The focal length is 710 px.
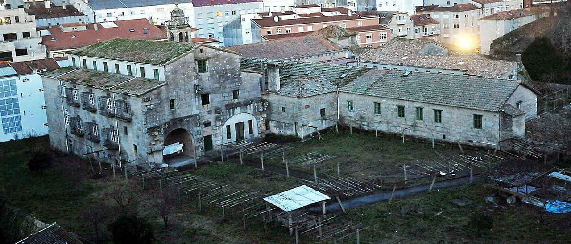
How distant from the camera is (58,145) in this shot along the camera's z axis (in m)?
52.1

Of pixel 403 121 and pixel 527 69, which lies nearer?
pixel 403 121

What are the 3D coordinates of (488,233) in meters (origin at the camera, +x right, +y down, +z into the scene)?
(8.64, 4.78, 30.41)

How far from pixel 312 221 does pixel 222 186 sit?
809 centimetres

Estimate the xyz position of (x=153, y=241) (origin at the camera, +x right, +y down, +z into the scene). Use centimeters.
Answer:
(-581, 528, 3138)

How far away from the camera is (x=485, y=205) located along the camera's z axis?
33531mm

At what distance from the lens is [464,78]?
45188 mm

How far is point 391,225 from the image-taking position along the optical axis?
3197 cm

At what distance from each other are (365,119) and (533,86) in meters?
15.3

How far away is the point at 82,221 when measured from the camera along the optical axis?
3494 cm

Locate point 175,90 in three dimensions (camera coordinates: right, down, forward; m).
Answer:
(-6.80, -1.95, 44.16)

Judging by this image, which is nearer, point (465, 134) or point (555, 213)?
point (555, 213)

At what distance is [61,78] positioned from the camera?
50.0m

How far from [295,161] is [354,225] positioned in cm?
1132

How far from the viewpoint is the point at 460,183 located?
36812 millimetres

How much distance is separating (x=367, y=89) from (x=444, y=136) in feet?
21.3

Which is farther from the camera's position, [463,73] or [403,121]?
[463,73]

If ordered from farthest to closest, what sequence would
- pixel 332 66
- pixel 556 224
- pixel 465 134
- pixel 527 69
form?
1. pixel 527 69
2. pixel 332 66
3. pixel 465 134
4. pixel 556 224

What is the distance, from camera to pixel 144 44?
156 feet

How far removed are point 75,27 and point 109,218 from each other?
155 feet

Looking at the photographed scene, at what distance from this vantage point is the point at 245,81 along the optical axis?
157 feet

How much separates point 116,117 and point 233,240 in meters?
16.3

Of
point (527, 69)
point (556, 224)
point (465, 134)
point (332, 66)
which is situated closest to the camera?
point (556, 224)
